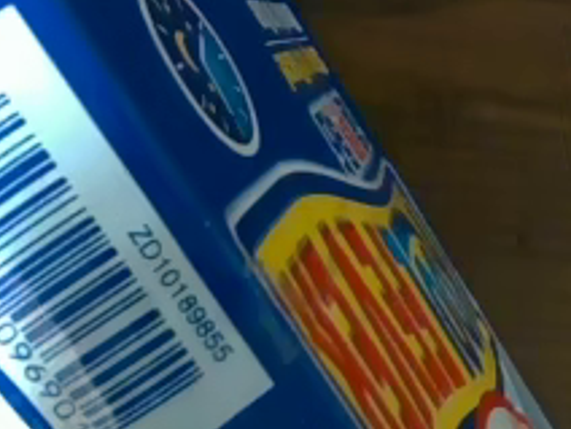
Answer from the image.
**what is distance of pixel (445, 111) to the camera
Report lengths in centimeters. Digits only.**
16.5

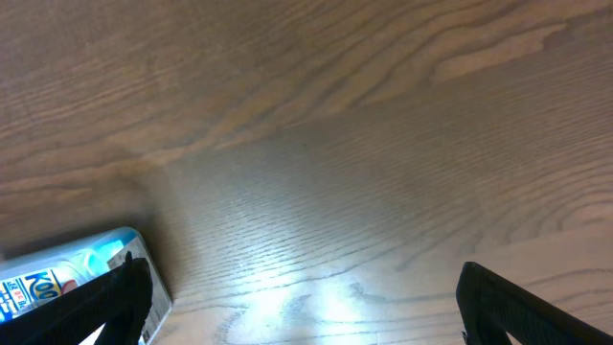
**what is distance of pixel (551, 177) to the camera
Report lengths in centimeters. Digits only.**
29.9

